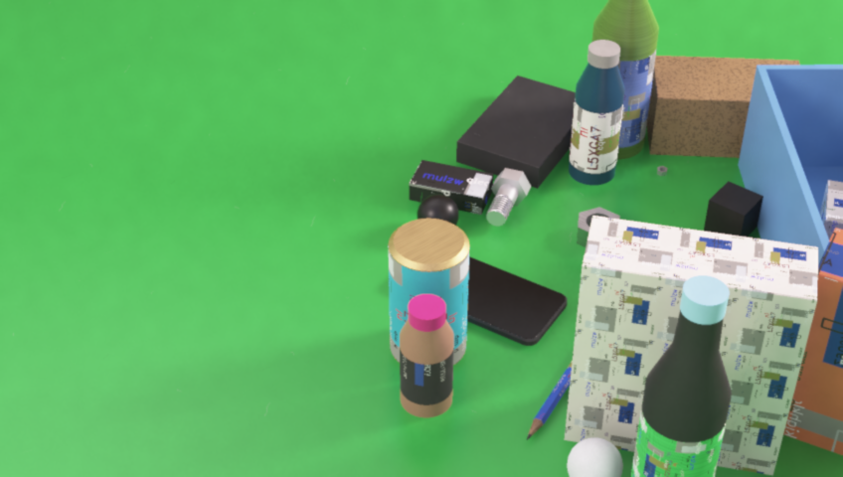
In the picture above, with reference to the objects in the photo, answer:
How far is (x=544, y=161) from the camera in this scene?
4.446 feet

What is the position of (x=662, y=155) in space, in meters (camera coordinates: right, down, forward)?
(0.248, -0.085, 1.408)

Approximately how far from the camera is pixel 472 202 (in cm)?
132.5

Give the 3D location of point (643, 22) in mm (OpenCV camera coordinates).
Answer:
(213, -207, 1312)

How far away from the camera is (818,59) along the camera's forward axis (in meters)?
1.550

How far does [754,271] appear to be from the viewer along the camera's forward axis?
0.983 m

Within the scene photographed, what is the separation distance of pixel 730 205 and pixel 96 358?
0.594m

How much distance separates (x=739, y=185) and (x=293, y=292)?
46.3cm

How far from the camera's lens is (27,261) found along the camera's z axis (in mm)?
1277

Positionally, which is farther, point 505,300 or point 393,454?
point 505,300

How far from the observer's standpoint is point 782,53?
5.116ft

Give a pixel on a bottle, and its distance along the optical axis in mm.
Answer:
(426, 358), 1083 mm

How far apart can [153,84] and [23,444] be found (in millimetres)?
524

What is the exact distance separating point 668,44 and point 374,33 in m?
0.339

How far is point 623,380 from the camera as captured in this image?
1.051 metres

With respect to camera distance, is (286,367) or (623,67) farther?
(623,67)

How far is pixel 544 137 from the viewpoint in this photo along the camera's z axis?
4.545 ft
